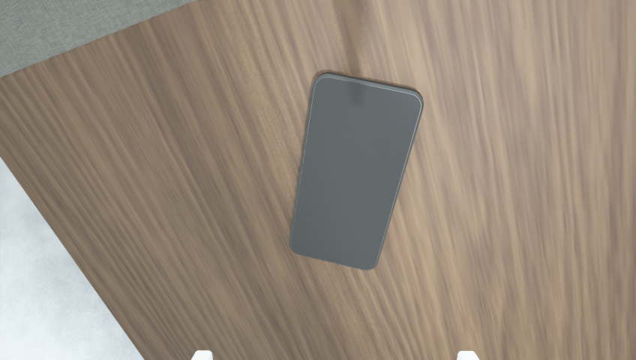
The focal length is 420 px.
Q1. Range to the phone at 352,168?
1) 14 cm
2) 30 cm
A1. 2

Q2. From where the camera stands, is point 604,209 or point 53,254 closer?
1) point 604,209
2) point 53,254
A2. 1

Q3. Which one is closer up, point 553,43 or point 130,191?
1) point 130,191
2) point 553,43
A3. 2

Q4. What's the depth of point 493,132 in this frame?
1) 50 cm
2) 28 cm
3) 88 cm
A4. 2

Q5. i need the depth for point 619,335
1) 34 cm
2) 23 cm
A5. 1

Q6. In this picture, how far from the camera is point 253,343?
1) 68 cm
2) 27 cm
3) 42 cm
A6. 3

